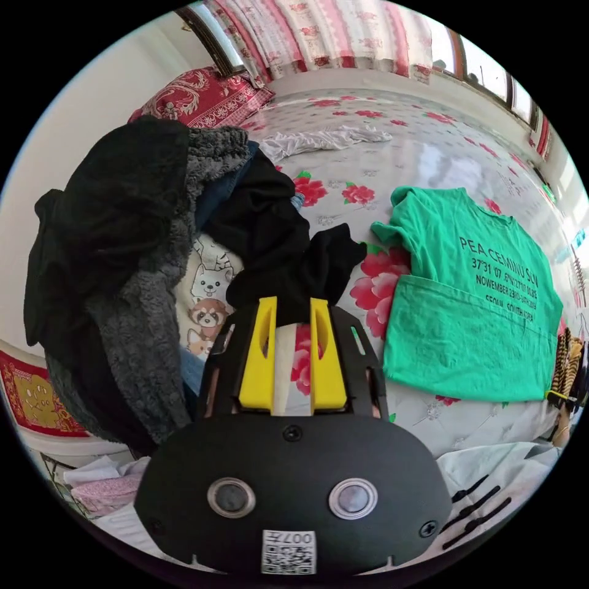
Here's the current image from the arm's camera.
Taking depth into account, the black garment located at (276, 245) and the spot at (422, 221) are 11.8 inches apart.
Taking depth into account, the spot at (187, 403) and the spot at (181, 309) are 5.8 inches apart.
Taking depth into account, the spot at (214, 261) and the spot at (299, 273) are 5.5 inches apart.
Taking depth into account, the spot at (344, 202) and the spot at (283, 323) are 12.8 inches apart.
